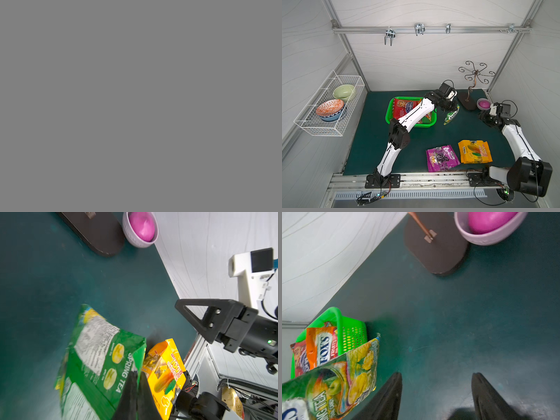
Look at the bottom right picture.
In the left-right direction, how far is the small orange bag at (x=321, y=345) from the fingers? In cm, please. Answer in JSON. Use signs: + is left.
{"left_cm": 33.4}
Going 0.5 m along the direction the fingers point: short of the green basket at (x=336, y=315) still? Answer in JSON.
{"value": false}
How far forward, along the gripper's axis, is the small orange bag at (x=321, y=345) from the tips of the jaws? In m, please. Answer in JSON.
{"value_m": 0.209}
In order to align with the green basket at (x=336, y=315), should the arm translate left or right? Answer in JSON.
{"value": "left"}
